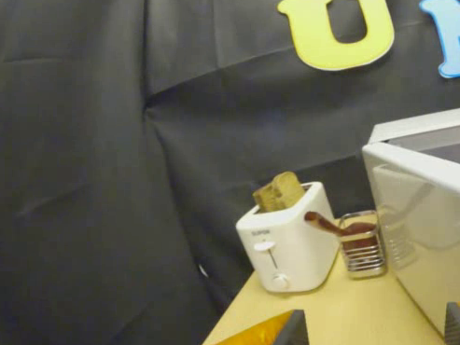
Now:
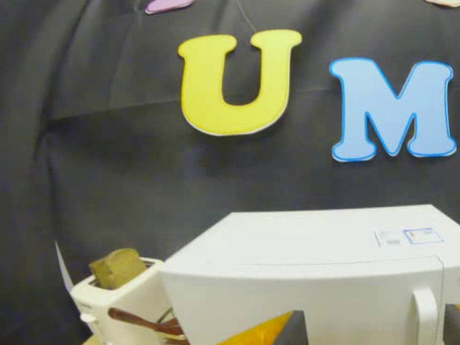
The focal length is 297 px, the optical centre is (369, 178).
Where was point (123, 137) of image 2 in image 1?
[242, 87]
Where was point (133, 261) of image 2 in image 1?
[294, 185]
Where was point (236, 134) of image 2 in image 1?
[355, 66]
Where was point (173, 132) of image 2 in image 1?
[290, 77]
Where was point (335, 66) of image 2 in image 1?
[424, 4]
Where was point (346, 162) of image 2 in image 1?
[452, 78]
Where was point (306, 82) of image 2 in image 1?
[401, 20]
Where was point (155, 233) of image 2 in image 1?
[293, 168]
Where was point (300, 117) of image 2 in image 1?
[403, 48]
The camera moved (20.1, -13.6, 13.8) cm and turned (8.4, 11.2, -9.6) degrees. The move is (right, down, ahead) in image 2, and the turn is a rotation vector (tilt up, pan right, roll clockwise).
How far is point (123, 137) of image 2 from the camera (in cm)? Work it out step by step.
Same point in image 1: (242, 87)
Lens distortion: too large to triangulate
Depth by eye ≈ 60.8 cm
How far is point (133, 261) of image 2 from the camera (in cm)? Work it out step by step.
Same point in image 1: (294, 185)
Lens distortion: too large to triangulate
Depth by eye ≈ 45.7 cm
